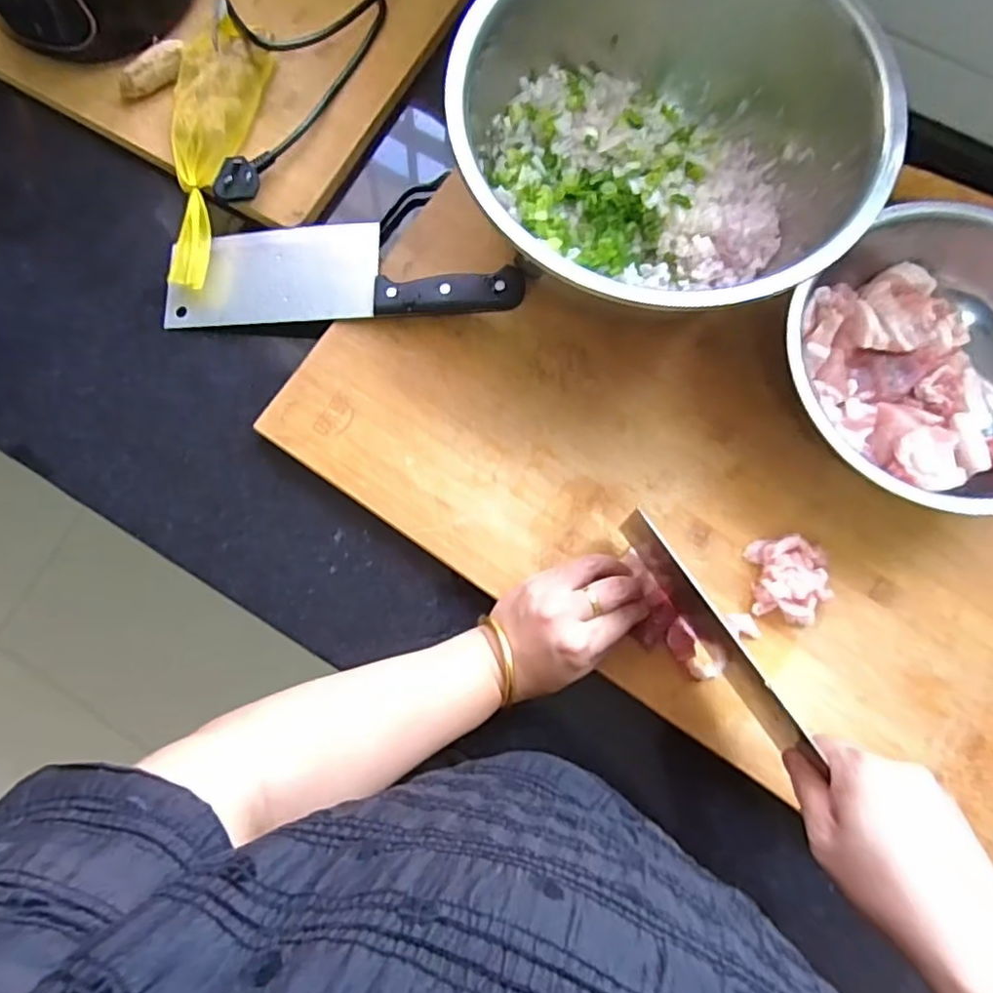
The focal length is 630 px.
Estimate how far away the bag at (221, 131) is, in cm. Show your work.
Endpoints: (248, 40), (170, 283)
Physical size ≈ 20.5 cm
Size in the image = √((248 − 170)² + (283 − 40)²) = 255 px
Depth = focal length × physical size ÷ size in the image = 630 × 20.5 ÷ 255 = 50.6 cm
